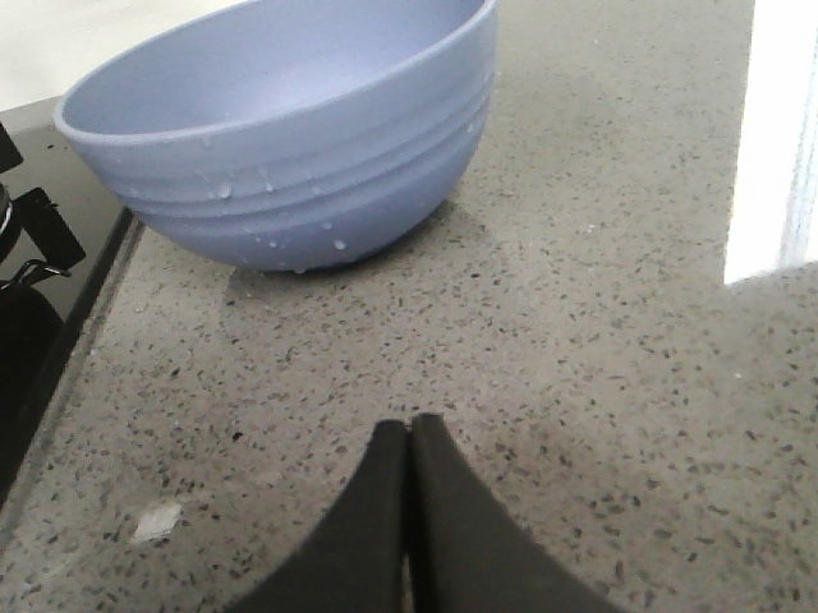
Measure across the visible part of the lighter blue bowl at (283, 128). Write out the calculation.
Actual size ~ 12.3 cm
Edges: (64, 136), (481, 136)
Size in pixels = 481 - 64 = 417 px
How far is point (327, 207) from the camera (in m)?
0.18
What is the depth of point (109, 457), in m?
0.18
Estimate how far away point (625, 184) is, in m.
0.23
